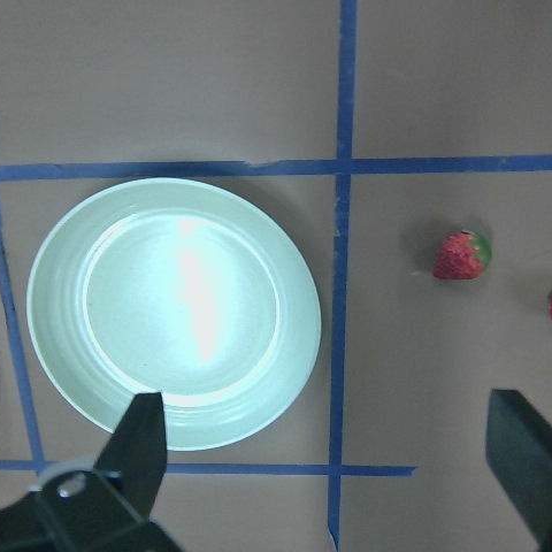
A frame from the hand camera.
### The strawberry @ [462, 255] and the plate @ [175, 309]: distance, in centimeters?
19.4 centimeters

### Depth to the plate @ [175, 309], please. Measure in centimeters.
37.3 centimeters

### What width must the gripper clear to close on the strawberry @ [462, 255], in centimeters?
2.9 centimeters

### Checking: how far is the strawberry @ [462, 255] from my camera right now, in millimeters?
331 millimeters

